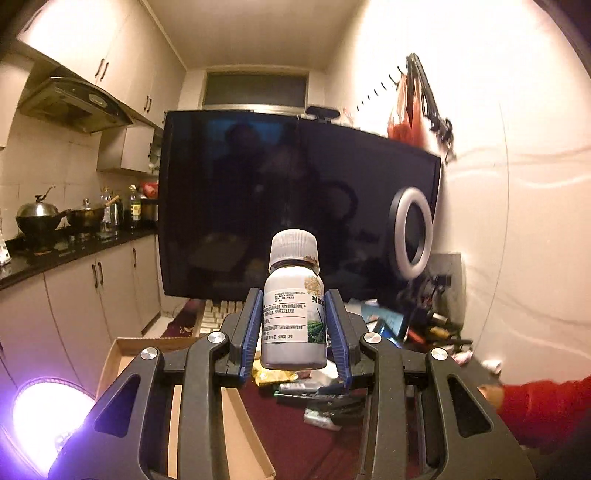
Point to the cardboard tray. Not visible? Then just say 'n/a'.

(122, 351)

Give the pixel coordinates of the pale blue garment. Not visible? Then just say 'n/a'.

n/a

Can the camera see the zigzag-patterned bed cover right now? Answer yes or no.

No.

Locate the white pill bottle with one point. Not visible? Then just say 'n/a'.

(294, 314)

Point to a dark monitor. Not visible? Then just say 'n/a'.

(296, 199)

